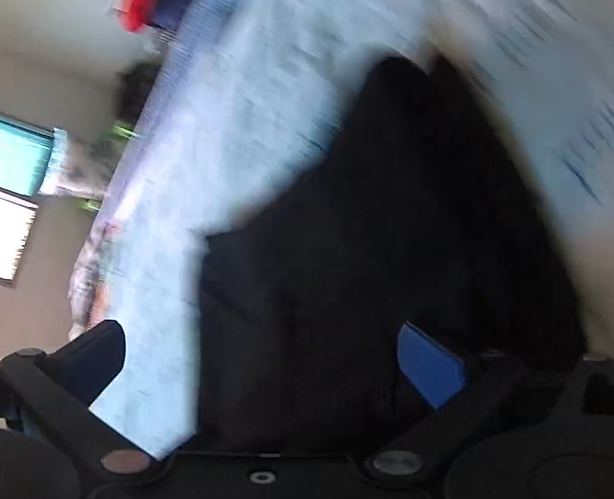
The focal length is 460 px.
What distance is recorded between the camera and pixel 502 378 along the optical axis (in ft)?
0.269

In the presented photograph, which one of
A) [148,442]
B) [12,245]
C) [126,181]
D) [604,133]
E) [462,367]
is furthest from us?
[12,245]

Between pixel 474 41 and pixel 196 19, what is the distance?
1180 mm

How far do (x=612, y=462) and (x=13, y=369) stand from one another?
107 mm

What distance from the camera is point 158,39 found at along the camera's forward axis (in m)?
2.004

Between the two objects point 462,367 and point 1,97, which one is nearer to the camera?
point 462,367

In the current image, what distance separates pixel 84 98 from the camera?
9.660ft

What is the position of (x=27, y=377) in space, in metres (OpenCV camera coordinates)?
(-0.053, 0.026, 0.074)

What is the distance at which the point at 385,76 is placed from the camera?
0.702 ft

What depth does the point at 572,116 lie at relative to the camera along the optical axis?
13.4 centimetres

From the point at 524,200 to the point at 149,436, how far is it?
20.35 inches

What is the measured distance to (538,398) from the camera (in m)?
0.079

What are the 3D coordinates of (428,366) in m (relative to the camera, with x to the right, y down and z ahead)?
(0.031, 0.030, 0.113)

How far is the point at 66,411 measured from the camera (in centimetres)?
6.6

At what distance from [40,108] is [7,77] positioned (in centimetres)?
39.7

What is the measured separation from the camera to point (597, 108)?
0.408 feet

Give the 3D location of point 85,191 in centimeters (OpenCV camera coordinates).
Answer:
(-128.9, -33.2, 244.4)

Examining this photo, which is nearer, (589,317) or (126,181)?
(589,317)

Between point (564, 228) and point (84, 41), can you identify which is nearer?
point (564, 228)

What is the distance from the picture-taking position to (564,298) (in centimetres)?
12.7

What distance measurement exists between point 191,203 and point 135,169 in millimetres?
1088

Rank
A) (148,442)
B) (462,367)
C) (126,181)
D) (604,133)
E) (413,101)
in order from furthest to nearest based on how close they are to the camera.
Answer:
(126,181), (148,442), (413,101), (604,133), (462,367)

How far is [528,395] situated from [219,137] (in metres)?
0.575
